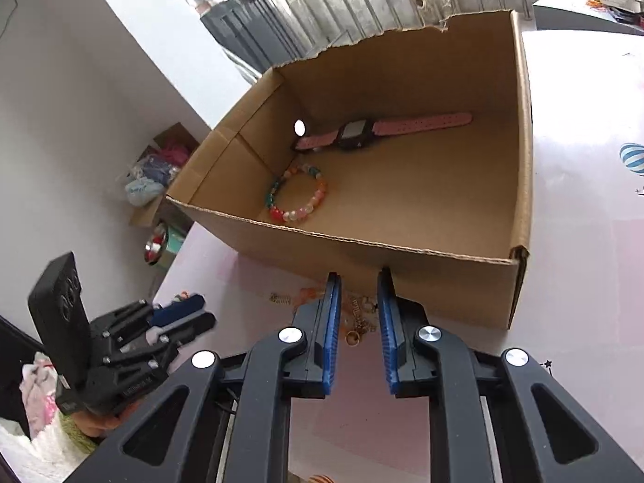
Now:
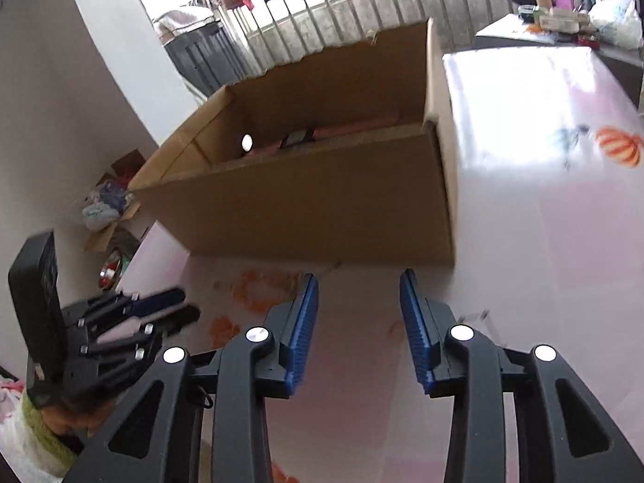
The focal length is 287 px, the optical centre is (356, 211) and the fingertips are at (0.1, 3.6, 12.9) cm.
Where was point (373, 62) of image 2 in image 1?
[444, 51]
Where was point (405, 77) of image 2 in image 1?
[482, 72]
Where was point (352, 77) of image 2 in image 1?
[418, 66]
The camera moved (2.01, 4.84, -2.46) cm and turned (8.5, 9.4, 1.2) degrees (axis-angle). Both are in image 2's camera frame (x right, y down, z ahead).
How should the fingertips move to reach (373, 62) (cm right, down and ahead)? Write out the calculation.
In image 1: (444, 51)
Lens distortion: too large to triangulate
Estimated depth ≈ 29.2 cm
Right of the camera ≈ 2.0 cm
Down from the camera ≈ -16.8 cm
From the fingertips = (right, down, depth) − fingertips = (2.0, -16.8, 29.2) − (0.1, 3.6, 12.9) = (1.9, -20.4, 16.3) cm
Between the fingers? no
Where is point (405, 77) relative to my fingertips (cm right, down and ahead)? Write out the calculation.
In image 1: (482, 72)
Lens distortion: too large to triangulate
Estimated depth ≈ 29.6 cm
Right of the camera ≈ 5.6 cm
Down from the camera ≈ -15.1 cm
From the fingertips = (right, down, depth) − fingertips = (5.6, -15.1, 29.6) − (0.1, 3.6, 12.9) = (5.5, -18.7, 16.7) cm
Between the fingers? no
